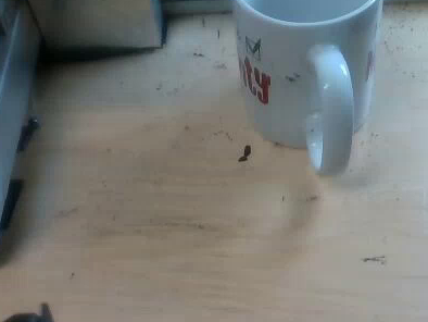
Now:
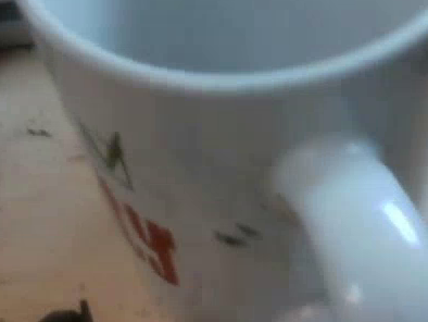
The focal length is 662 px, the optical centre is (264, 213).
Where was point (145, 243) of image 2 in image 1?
[258, 84]
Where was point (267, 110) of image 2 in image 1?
[306, 32]
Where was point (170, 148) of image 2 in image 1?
[276, 43]
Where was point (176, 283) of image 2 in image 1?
[267, 103]
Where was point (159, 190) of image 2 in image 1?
[269, 59]
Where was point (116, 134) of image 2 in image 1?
[260, 39]
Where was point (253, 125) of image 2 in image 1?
[302, 36]
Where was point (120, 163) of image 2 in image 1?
[257, 50]
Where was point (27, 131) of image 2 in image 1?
[193, 53]
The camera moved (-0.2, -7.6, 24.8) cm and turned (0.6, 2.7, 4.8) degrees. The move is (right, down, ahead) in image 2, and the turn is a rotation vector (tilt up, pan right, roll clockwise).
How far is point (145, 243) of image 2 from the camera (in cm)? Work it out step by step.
In image 1: (258, 84)
Lens distortion: small
With the camera's turn undone = (258, 84) rotated by (-0.6, -2.7, -4.8) degrees = (216, 93)
Shift in y = 93 − 243 = -150 px
Pixels from centre = 93 − 213 = -120 px
Depth = (focal length × move down − pixels from centre × move ahead) ÷ shift = (662 × (-7.6) − (-120) × 24.8) ÷ (-150) = (-5031.2 − (-2976)) ÷ (-150) = -2055.2 ÷ (-150) = 13.7 cm
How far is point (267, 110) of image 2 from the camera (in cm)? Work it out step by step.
In image 1: (306, 32)
Lens distortion: small
With the camera's turn undone = (306, 32) rotated by (-0.6, -2.7, -4.8) degrees = (260, 38)
Shift in y = 38 − 110 = -72 px
Pixels from centre = 38 − 213 = -175 px
Depth = (focal length × move down − pixels from centre × move ahead) ÷ shift = (662 × (-7.6) − (-175) × 24.8) ÷ (-72) = (-5031.2 − (-4340)) ÷ (-72) = -691.2 ÷ (-72) = 9.6 cm
